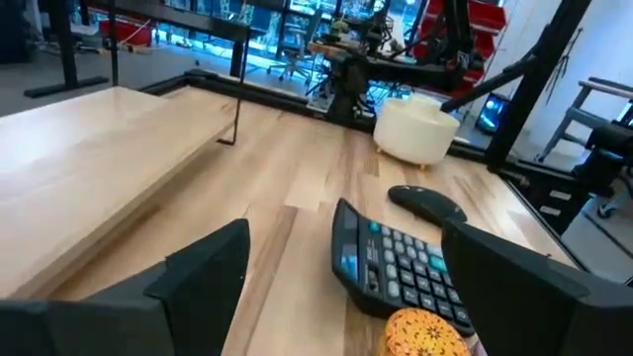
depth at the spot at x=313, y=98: 845 millimeters
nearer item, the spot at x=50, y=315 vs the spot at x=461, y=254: the spot at x=50, y=315
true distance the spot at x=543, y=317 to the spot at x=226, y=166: 455 millimeters
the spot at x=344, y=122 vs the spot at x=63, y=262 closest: the spot at x=63, y=262
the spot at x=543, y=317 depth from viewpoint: 64 millimeters
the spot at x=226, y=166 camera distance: 479 millimeters
